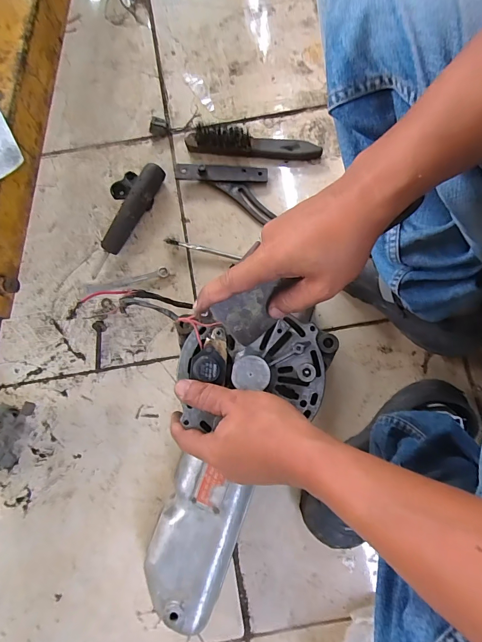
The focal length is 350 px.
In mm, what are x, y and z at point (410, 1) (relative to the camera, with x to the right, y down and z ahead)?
(121, -228, 253)

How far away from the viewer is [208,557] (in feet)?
1.441

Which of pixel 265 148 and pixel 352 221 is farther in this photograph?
pixel 265 148

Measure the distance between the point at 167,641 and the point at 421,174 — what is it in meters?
0.645

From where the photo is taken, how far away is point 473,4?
244 millimetres

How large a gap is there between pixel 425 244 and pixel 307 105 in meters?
0.409

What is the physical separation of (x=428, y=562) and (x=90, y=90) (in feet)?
2.683

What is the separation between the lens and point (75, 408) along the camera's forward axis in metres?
0.553

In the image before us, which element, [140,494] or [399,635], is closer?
[399,635]

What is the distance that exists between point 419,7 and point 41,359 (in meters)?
0.613

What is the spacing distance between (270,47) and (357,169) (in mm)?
596

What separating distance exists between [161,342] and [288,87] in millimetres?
519

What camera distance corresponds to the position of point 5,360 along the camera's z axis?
562 mm

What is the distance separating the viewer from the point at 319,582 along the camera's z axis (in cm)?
50.6

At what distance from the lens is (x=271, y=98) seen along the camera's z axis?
2.140ft

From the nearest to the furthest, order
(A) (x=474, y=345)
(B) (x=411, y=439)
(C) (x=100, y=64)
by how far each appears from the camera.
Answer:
(B) (x=411, y=439) < (A) (x=474, y=345) < (C) (x=100, y=64)

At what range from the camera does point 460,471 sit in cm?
36.4

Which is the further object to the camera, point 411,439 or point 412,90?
point 411,439

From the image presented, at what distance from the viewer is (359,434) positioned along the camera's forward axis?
1.752ft

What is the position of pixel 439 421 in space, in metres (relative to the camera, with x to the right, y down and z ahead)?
(0.229, 0.116, 0.409)

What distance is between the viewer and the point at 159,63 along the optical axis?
0.676 meters

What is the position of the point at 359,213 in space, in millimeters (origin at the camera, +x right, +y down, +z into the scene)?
(79, -72, 238)

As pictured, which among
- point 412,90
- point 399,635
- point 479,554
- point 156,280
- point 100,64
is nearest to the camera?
point 479,554
